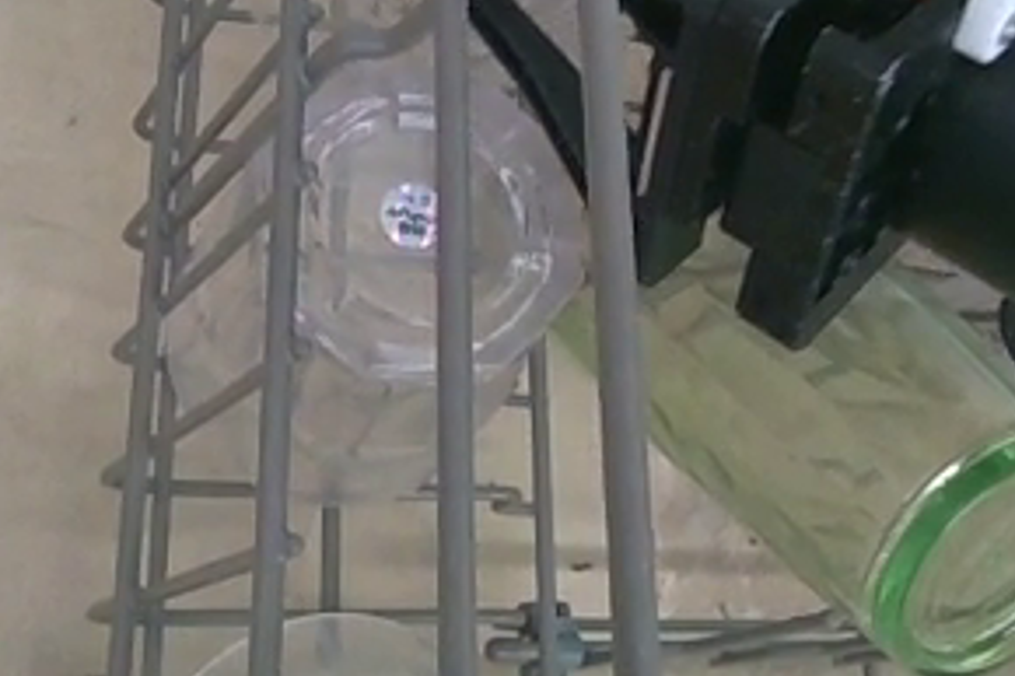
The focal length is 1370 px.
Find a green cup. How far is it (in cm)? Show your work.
Pixel: (890, 485)
Edge pixels: (770, 550), (971, 335)
Apparent size = √((971 - 770)² + (550 - 335)²) = 294 px
Real size ≈ 6.6 cm
Distance from the camera = focal length × real size / apparent size = 1370 × 6.6 / 294 = 30.8 cm
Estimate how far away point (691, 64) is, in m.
0.215
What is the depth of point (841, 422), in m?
0.299
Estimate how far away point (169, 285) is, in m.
0.287
